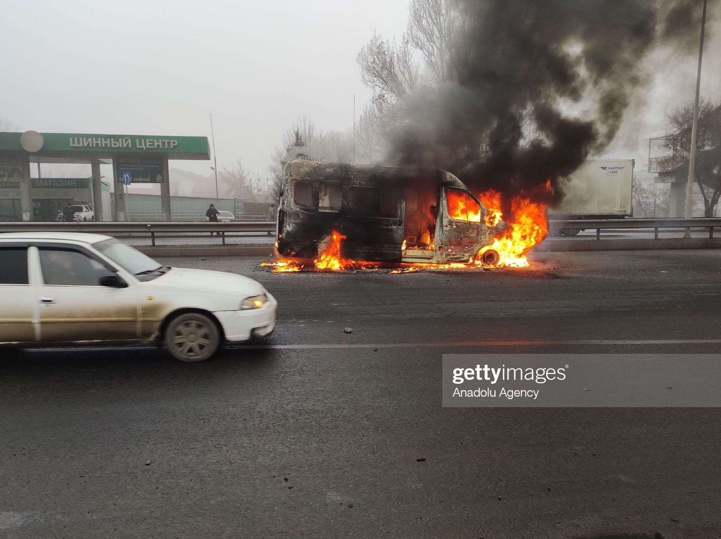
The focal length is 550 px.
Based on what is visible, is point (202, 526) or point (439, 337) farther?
point (439, 337)

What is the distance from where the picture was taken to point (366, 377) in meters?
5.10

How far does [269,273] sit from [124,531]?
31.3 feet

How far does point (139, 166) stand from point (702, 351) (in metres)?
33.1

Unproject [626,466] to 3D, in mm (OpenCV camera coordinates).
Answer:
(1677, 1241, 3416)

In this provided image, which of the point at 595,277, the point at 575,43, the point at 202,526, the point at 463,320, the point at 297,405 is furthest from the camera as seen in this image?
the point at 575,43

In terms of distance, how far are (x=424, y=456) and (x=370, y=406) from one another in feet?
3.06

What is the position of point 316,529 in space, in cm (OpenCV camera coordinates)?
(-22, 133, 277)

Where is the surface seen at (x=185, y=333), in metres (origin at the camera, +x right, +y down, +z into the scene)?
(-1.78, 0.65, 5.51)

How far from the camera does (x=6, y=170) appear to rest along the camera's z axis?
33.0m

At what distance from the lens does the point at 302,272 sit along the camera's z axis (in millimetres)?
12295

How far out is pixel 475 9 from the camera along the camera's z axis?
52.3ft

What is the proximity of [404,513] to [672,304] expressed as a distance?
7.28m

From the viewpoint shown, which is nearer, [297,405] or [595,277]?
[297,405]

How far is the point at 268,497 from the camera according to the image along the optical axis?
3.06 m

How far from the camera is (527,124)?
598 inches

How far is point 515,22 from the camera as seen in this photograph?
1516 cm

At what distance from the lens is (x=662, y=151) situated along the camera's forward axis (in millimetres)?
33041

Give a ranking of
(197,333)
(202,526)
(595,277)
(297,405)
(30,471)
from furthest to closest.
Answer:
1. (595,277)
2. (197,333)
3. (297,405)
4. (30,471)
5. (202,526)

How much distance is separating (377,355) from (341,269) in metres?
6.89

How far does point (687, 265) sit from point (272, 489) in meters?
13.4

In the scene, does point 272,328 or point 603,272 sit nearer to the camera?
point 272,328

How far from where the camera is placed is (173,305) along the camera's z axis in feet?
17.8
